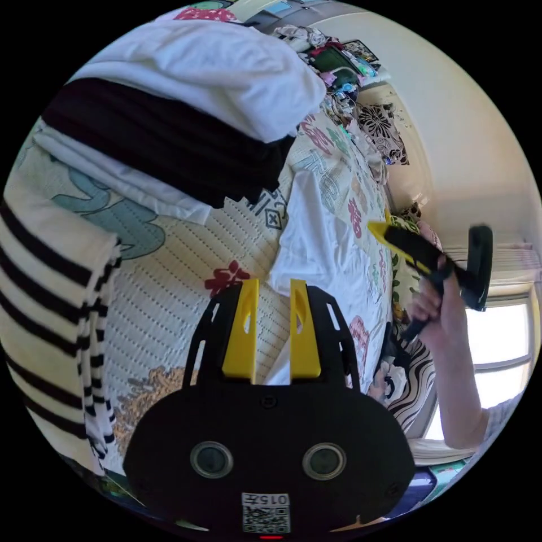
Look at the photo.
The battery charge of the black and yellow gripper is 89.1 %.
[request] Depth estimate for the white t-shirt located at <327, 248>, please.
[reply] Approximately 268 mm
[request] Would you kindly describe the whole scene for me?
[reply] A black gripper with yellow jaws is held over a bed covered with a light, patterned cover, with white, black and striped pieces of cloth lying on it. On the right, a person's hand is holding another black and yellow device near a bright window. More clothes and assorted items are piled towards the far end of the bed.
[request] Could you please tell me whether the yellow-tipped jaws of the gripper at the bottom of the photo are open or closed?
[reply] The gripper's yellow-tipped jaws are open, with a gap between them.
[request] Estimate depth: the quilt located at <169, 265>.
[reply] Approximately 125 mm
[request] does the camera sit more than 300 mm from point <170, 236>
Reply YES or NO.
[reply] NO
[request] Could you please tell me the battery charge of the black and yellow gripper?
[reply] The battery charge of the black and yellow gripper is 89.1 %.
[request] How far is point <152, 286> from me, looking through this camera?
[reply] Approximately 114 mm
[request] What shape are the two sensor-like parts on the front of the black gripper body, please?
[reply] They are round.
